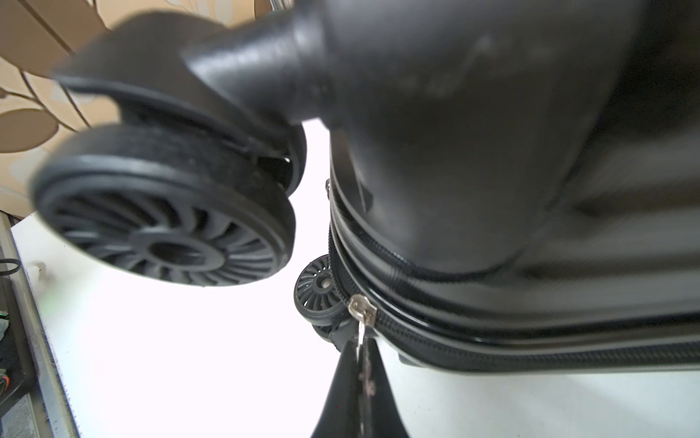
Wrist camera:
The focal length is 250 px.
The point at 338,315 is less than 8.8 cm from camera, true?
no

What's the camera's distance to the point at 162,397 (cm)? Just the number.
20.1

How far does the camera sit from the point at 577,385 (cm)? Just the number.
15.5

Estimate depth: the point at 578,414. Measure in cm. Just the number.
14.7

